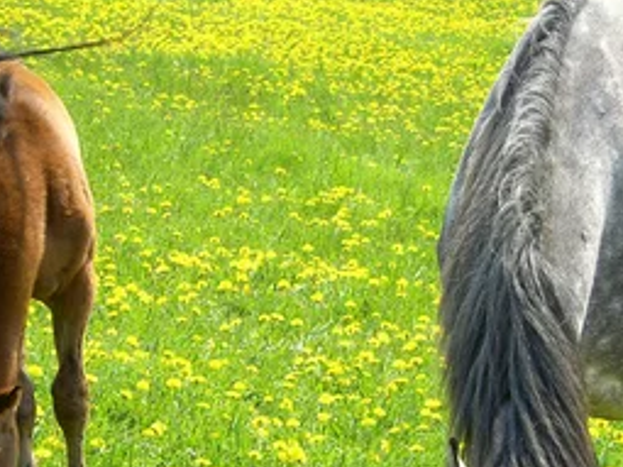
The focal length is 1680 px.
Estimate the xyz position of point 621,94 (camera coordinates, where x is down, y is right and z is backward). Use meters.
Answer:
(-0.39, 0.88, -4.81)

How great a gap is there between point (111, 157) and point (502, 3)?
18498mm

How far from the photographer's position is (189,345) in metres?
8.45

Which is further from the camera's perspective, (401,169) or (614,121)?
(401,169)

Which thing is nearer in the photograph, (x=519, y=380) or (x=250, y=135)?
(x=519, y=380)

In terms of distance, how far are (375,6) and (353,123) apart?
12074mm

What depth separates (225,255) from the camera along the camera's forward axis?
1039cm

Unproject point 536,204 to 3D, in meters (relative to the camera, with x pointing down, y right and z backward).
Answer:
(-0.08, 0.58, -4.35)

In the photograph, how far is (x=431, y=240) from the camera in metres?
11.8

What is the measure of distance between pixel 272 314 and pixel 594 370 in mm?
4838

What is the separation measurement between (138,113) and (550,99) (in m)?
10.5

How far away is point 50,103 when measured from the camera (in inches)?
275

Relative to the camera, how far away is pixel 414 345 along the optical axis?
9.00 metres

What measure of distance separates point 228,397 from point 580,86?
10.8ft

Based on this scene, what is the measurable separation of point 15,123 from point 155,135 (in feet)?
24.1

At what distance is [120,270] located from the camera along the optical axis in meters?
9.85

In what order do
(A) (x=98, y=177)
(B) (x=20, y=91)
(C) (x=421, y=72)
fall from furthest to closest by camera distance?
(C) (x=421, y=72)
(A) (x=98, y=177)
(B) (x=20, y=91)

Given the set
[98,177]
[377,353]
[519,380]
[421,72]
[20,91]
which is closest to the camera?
[519,380]

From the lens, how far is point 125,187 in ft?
39.7

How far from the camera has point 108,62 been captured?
17876 mm

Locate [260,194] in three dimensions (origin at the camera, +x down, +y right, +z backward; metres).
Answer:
(-0.29, -0.38, -12.42)

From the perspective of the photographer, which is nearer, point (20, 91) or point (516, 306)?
point (516, 306)

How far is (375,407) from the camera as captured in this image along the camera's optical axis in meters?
7.91
